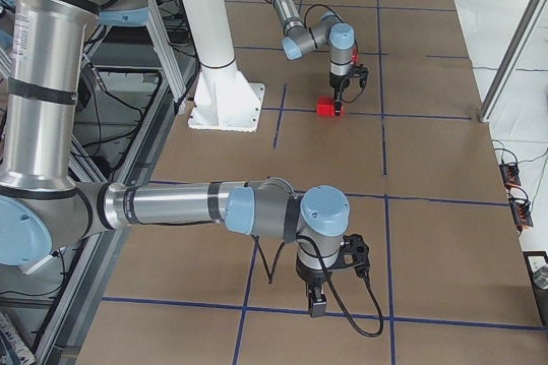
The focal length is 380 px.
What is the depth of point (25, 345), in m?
1.597
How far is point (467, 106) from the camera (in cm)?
149.9
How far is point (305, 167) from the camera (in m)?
1.313
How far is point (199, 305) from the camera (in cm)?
103.0
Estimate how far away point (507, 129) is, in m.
1.566
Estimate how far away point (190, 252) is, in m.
1.121
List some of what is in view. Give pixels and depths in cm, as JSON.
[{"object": "metal cup", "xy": [545, 277], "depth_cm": 108.7}]
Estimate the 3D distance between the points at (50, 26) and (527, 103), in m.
1.748
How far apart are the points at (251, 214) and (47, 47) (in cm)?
37.8
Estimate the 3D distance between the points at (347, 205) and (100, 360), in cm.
80.2
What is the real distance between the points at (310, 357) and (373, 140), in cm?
79.2
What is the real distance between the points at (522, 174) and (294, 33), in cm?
97.6
